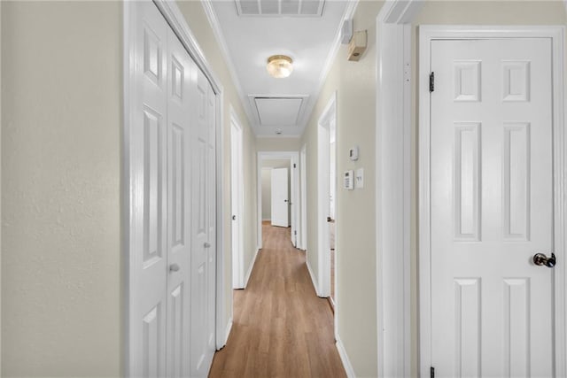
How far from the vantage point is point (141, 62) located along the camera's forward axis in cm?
92

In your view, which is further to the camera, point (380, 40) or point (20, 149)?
point (380, 40)

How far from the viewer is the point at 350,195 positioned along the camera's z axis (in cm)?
185

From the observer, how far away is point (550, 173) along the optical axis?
4.29 feet

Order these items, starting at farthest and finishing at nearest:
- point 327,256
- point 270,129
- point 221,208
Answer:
point 270,129 > point 327,256 > point 221,208

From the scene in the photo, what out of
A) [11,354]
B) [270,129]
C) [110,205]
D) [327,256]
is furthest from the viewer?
[270,129]

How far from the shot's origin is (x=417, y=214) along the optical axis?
1259mm

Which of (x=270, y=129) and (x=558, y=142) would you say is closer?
(x=558, y=142)

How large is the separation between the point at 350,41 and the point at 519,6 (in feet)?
2.75

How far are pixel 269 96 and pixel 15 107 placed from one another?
9.78 ft

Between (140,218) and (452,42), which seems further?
(452,42)

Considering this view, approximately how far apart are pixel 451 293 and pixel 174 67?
5.67 feet

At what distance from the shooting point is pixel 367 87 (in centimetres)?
145

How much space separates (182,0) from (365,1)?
97 cm

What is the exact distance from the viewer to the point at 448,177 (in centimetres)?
129

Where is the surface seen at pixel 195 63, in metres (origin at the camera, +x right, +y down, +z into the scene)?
(-0.52, -0.74, 1.55)

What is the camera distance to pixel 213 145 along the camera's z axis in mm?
1916

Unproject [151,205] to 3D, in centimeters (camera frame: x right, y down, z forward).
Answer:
(-51, 7, 103)

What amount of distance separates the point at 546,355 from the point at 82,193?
2094 millimetres

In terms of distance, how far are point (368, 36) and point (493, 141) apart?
32.9 inches

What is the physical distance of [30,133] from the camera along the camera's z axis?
0.54m

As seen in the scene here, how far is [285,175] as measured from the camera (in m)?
7.74

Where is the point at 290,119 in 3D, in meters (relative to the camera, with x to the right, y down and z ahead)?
(0.11, -1.15, 4.40)
